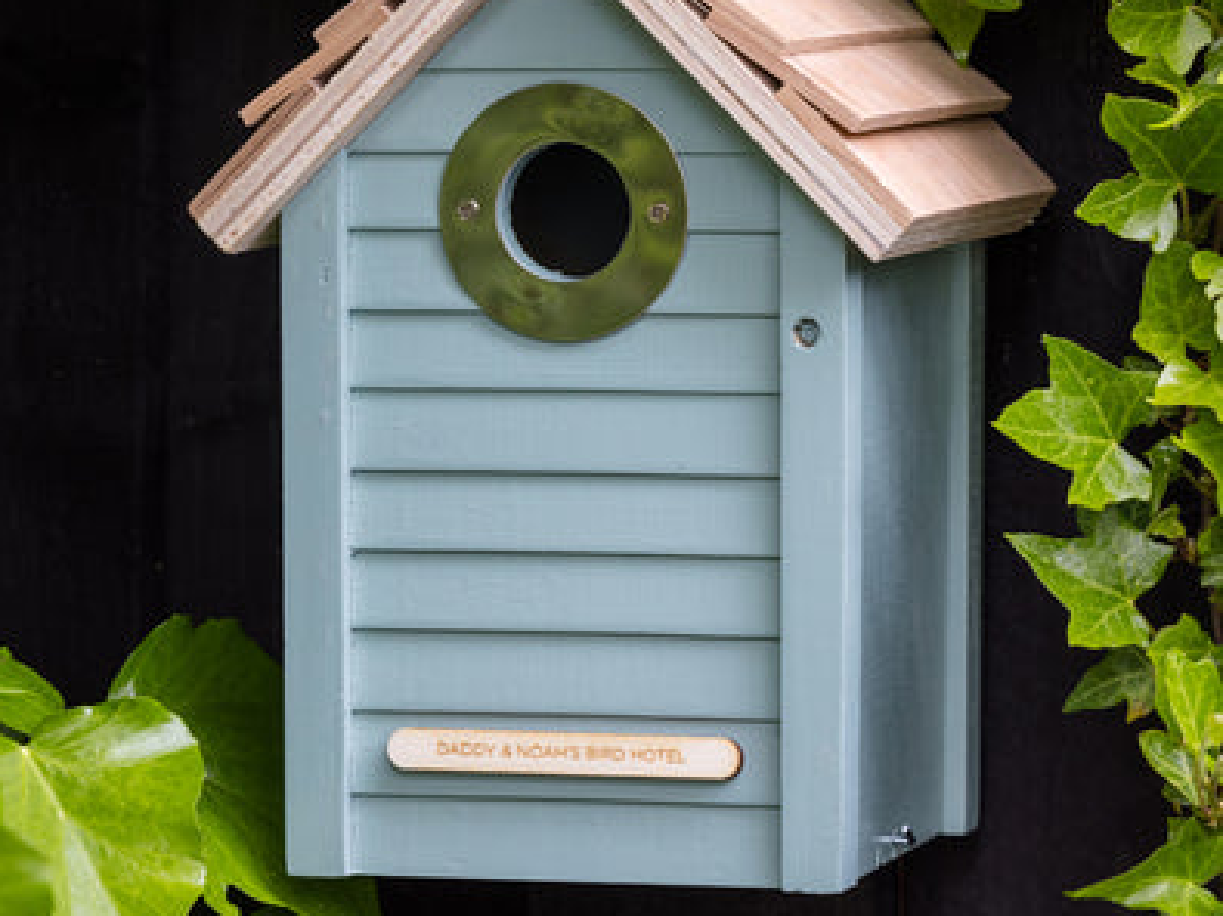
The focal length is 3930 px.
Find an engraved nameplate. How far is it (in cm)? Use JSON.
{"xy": [565, 753], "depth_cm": 95.1}
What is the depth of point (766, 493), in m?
0.94
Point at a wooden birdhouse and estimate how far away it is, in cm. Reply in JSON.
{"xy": [630, 388], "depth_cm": 94.5}
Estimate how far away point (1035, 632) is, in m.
1.04
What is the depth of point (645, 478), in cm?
94.7
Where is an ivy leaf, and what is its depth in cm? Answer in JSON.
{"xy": [239, 769], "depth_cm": 101.7}
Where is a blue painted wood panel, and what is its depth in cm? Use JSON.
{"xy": [565, 515], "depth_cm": 95.1}
